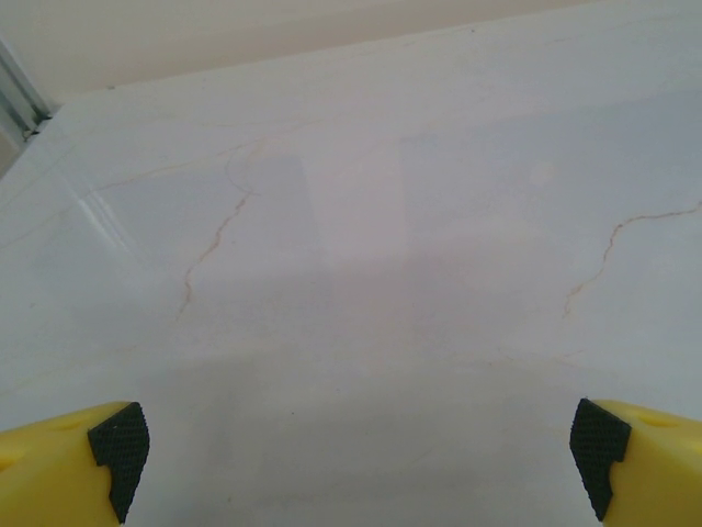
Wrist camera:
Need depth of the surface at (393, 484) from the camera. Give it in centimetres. Its depth is about 14.7 centimetres.
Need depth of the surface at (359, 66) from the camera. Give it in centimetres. Its depth is about 38.0 centimetres.
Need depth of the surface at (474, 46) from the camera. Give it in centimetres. Its depth is about 37.5 centimetres.
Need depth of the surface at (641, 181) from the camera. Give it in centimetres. Its depth is about 23.1 centimetres.
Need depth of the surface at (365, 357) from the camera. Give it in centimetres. Its depth is about 18.3 centimetres.
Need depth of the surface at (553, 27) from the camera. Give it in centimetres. Its depth is about 37.9 centimetres.
